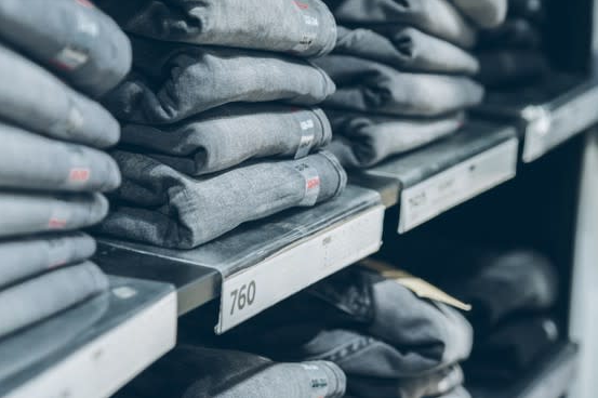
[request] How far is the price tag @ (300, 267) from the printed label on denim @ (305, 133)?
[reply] ~15.8 cm
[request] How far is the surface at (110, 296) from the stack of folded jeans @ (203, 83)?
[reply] ~22.3 cm
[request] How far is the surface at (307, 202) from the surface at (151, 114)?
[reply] ~23.4 cm
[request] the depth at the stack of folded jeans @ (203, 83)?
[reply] ~128.9 cm
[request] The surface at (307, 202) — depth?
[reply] ~144.9 cm
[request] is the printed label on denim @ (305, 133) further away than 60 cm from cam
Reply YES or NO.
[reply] YES
